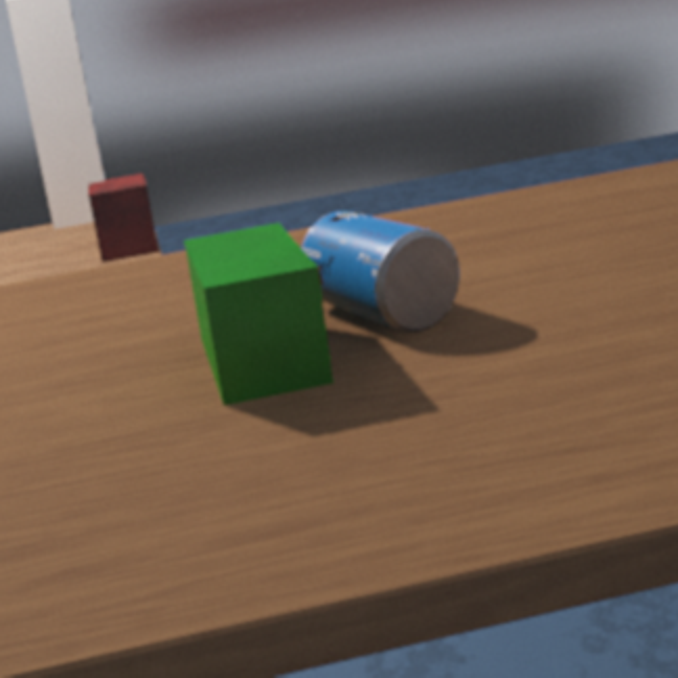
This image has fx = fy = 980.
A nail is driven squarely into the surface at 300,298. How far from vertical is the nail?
90 deg
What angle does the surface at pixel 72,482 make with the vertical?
90 deg
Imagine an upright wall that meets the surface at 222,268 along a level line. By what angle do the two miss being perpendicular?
0 deg
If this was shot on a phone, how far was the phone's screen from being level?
69 deg
